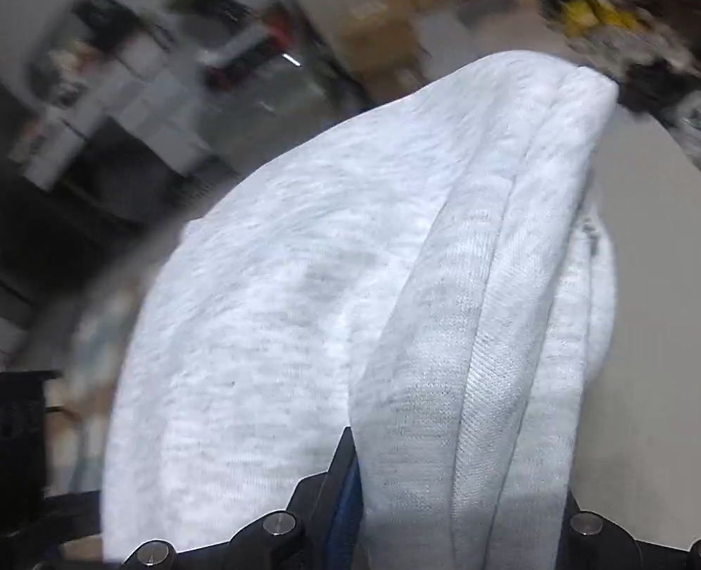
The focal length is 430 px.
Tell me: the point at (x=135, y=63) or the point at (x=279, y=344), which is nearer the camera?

point at (x=279, y=344)

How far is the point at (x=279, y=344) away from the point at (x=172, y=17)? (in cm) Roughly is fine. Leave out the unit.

187

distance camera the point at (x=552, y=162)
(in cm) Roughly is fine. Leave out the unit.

12

